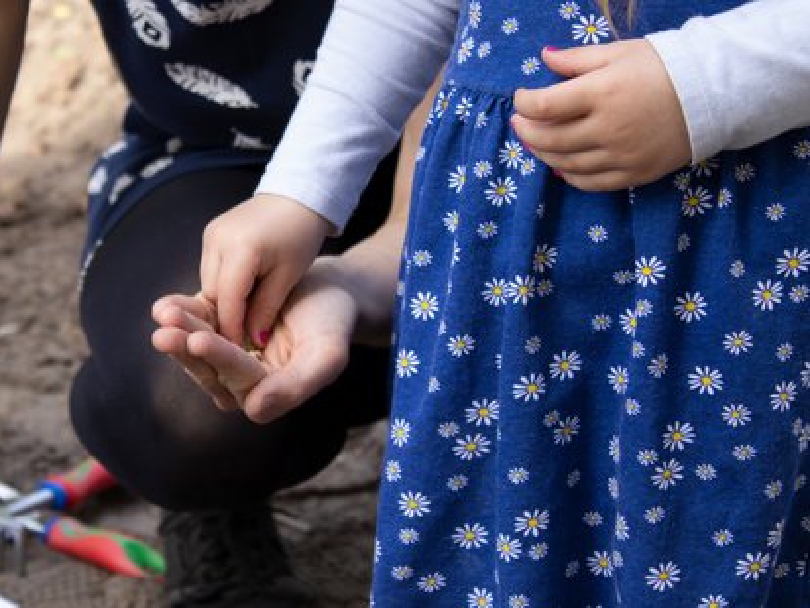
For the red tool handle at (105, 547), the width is 0.1 feet.
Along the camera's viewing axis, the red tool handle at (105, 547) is 6.4 feet out.
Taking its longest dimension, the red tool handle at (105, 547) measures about 0.4 feet.
